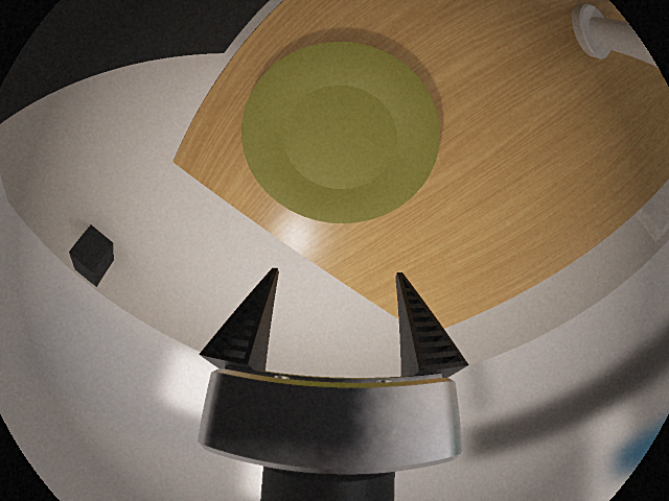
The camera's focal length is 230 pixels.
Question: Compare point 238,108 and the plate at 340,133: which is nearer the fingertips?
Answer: the plate

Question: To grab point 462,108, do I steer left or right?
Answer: right

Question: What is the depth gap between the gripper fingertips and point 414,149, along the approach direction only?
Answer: 198 mm

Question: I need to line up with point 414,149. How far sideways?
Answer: right: 92 mm

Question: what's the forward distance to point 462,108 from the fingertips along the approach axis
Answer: 209 mm

